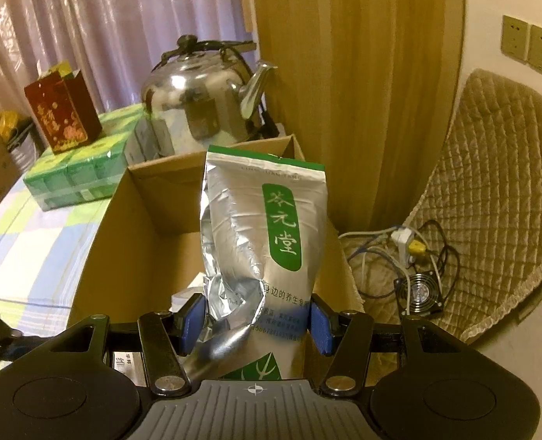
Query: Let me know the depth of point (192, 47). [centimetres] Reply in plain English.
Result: Estimated at 44.8 centimeters.
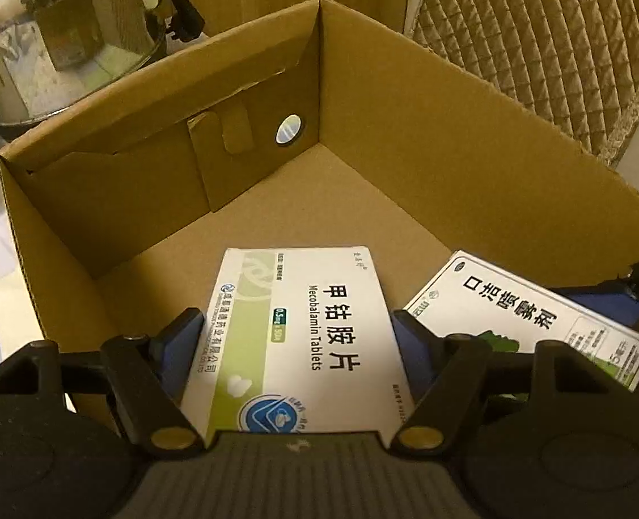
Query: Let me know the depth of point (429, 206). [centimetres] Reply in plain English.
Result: Estimated at 27.9 centimeters.
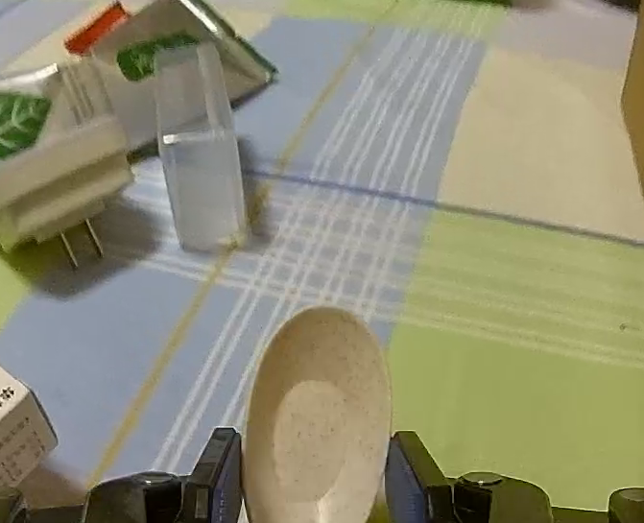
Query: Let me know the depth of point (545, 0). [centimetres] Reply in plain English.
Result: Estimated at 50.3 centimeters.
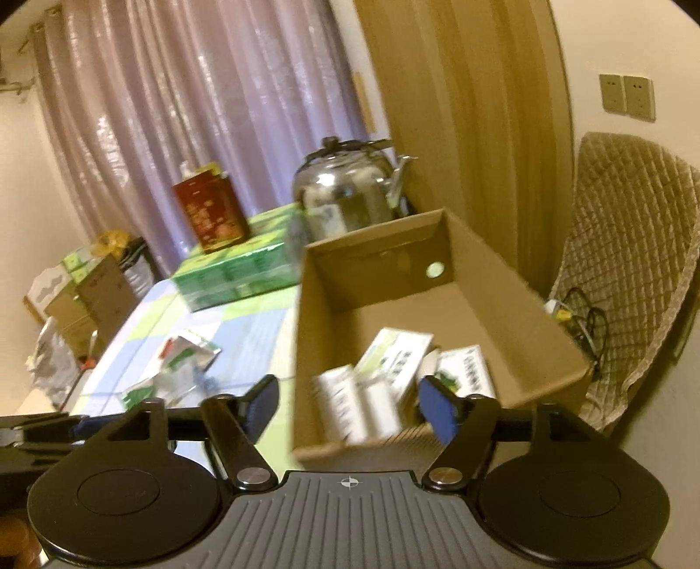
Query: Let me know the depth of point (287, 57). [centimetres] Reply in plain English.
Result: Estimated at 117.1 centimeters.
